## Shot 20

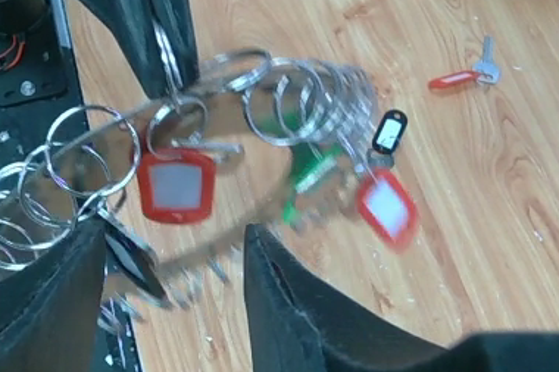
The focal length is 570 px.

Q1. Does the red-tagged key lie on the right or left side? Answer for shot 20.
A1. Left.

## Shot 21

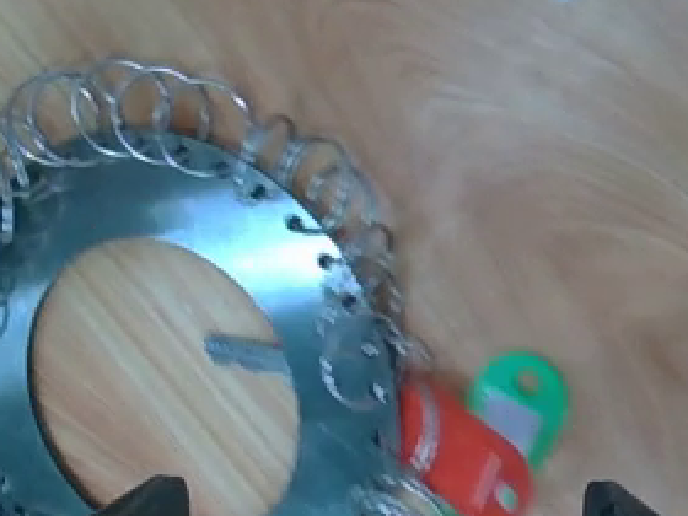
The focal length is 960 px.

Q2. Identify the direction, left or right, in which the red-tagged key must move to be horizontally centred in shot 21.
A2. Left.

